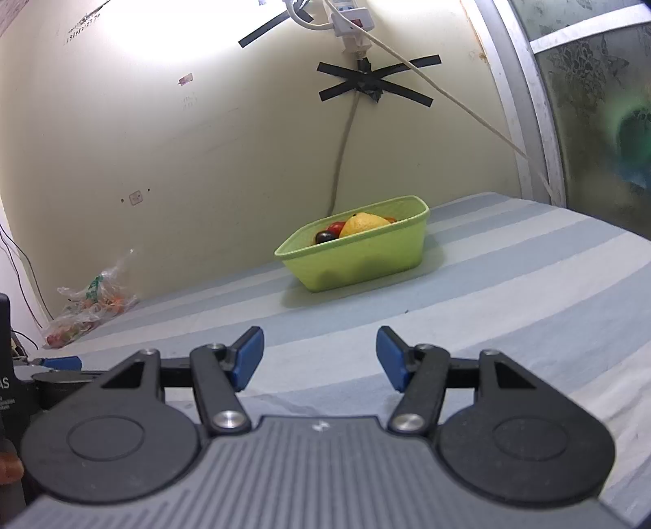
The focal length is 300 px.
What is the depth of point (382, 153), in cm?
48.5
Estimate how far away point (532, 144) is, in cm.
41.8
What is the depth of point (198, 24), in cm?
40.5
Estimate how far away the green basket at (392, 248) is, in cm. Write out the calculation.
Physical span ≈ 14.5 cm
Edge pixels: (285, 264), (425, 227)
Span in pixels = √((425 - 285)² + (264 - 227)²) = 145 px
Depth = focal length × physical span / span in pixels = 300 × 14.5 / 145 = 30.0 cm
